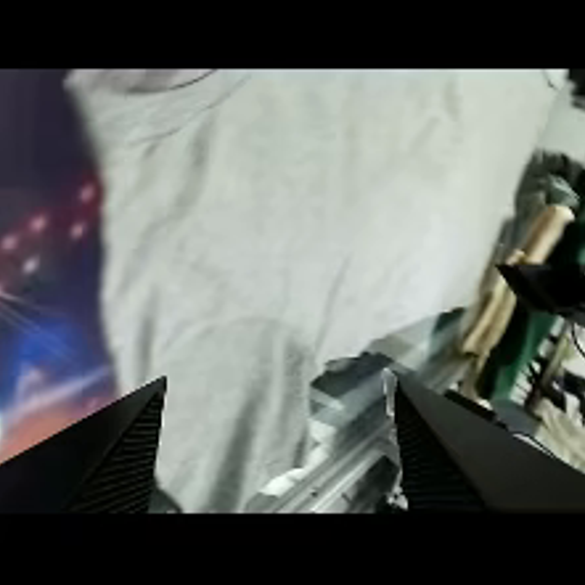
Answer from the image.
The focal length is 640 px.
Which object, point 308,284 or point 199,297, has more distance to the camera?
Answer: That's point 308,284.
Which object, point 424,176 or point 228,104, has more distance to the camera?
Answer: That's point 424,176.
Does point 141,358 lie beyond 60 cm of the camera?
Answer: No
How far does the camera sit from point 107,377?
Answer: The camera is 27.4 cm from point 107,377.
What's the camera depth reading for point 197,231?
Answer: Close to 28.6 cm.
